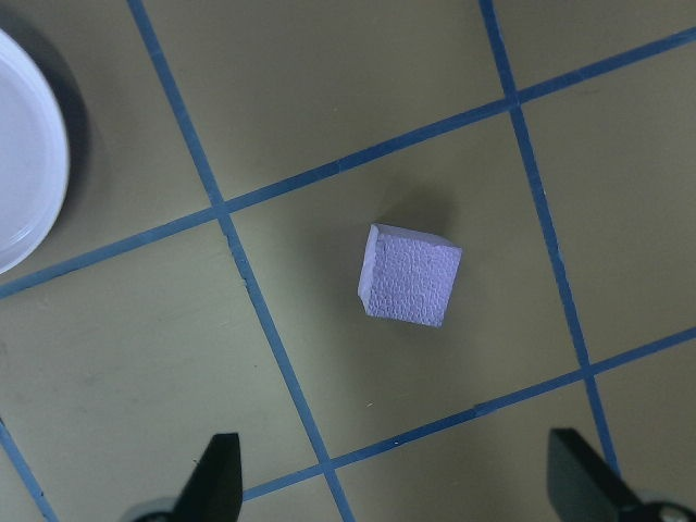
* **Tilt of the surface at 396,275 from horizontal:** 3°
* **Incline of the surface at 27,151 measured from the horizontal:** 3°
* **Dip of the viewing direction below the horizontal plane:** 78°
